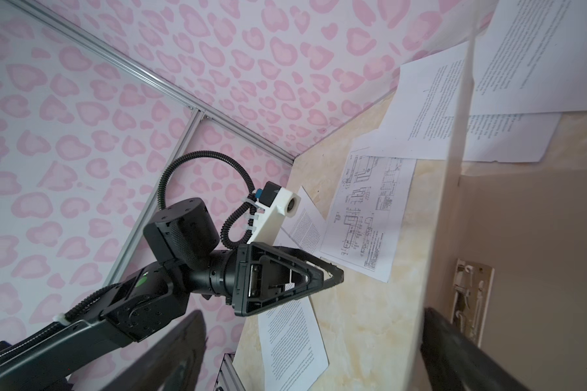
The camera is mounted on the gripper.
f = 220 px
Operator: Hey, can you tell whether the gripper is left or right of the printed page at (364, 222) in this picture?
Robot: left
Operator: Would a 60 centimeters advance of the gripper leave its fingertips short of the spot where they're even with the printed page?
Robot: no
